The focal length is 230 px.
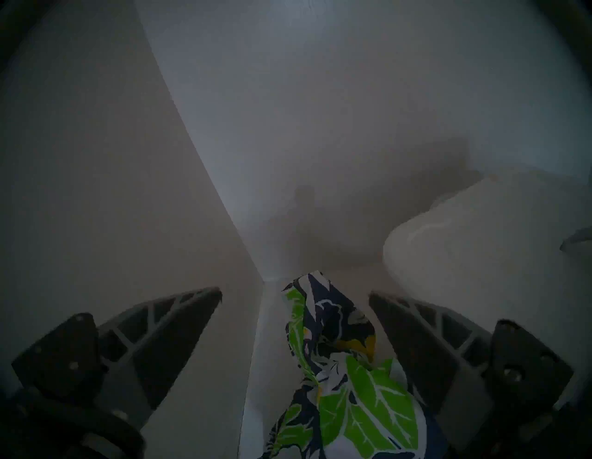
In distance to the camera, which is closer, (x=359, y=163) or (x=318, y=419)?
(x=318, y=419)

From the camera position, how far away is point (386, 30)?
27.6 centimetres

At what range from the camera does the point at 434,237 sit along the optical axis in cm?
23.2

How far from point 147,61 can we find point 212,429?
532mm

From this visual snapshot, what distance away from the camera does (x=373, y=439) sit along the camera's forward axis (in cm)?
15.3

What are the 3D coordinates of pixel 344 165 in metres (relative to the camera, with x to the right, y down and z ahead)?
(0.091, -0.113, 0.404)

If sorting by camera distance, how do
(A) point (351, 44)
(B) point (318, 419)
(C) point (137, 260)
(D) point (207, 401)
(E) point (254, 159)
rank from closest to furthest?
(B) point (318, 419) < (C) point (137, 260) < (D) point (207, 401) < (A) point (351, 44) < (E) point (254, 159)

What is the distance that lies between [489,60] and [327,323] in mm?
492

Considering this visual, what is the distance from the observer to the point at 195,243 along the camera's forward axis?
0.333 meters

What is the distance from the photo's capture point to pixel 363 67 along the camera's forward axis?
12.24 inches

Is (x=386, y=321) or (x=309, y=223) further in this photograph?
(x=309, y=223)

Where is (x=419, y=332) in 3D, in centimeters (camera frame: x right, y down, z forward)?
(4.3, 3.6, 7.3)

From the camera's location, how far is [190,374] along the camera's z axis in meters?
0.257

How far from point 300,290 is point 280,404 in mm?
220

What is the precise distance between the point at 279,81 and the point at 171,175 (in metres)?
0.214

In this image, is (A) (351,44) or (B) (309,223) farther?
(B) (309,223)

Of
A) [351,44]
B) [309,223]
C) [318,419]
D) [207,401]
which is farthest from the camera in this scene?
[309,223]

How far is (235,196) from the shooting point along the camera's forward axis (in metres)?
0.441

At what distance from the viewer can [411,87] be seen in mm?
323

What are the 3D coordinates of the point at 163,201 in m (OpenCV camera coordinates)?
(-0.171, -0.035, 0.281)

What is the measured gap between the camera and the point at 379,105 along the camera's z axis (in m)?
0.342

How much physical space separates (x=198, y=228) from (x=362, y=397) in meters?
0.309

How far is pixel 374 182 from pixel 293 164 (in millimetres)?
158
